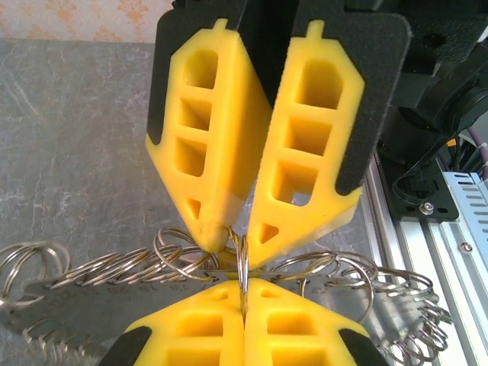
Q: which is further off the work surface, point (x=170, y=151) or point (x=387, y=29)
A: Point (x=387, y=29).
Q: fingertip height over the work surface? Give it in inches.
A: 7.4 inches.
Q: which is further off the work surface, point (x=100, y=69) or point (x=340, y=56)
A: Point (x=340, y=56).
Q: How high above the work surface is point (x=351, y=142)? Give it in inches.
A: 9.2 inches.
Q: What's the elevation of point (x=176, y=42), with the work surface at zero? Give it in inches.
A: 9.4 inches.
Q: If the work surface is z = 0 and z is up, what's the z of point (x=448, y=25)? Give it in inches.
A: 9.5 inches.
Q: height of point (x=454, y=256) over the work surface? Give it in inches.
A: 0.0 inches.
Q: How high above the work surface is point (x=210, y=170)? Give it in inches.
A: 8.6 inches.
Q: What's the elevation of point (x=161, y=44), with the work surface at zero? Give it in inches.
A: 9.4 inches.
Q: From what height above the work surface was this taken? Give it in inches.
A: 11.1 inches.
